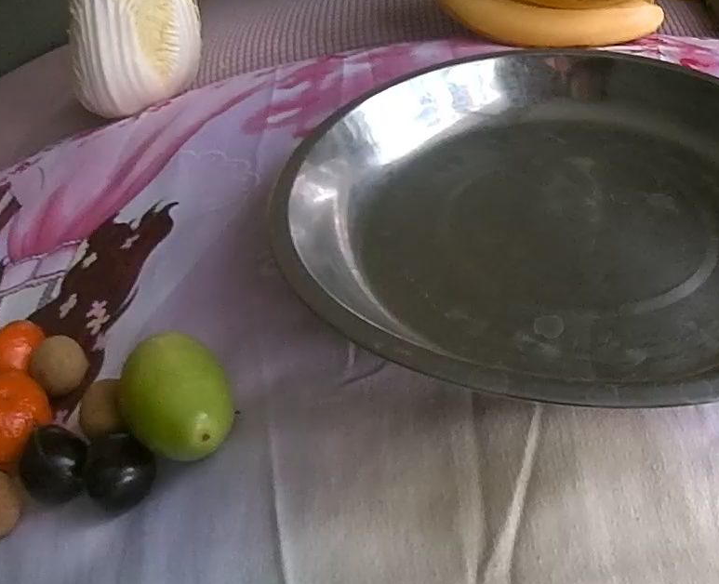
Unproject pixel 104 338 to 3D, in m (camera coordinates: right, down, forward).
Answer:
(-0.120, 0.014, 0.249)

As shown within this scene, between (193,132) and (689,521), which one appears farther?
(193,132)

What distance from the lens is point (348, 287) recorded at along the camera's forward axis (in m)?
0.21

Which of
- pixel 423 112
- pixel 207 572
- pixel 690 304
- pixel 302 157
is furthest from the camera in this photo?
pixel 423 112

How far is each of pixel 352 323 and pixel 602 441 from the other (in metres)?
0.08

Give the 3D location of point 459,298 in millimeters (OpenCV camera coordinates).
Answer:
(36, 2, 206)

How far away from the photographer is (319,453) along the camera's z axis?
6.81 inches

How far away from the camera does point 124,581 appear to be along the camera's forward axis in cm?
16.0

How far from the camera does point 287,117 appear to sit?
13.42 inches

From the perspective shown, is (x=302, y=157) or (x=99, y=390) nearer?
(x=99, y=390)

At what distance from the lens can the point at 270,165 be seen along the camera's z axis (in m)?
0.30

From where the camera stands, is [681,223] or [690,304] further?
[681,223]

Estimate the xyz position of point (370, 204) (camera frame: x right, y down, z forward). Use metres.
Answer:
(0.004, -0.039, 0.254)

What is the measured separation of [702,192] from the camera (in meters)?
0.23

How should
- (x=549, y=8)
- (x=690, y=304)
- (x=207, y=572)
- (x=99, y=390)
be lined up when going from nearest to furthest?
(x=207, y=572) → (x=690, y=304) → (x=99, y=390) → (x=549, y=8)

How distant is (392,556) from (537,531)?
4.0 centimetres

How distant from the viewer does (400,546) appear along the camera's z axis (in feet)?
0.48

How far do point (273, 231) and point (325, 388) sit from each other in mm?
61

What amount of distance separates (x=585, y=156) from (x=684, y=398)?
171mm

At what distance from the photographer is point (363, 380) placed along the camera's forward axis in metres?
0.19

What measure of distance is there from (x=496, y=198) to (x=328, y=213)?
0.238ft

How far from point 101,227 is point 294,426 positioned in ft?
0.69

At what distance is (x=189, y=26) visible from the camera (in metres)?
0.44
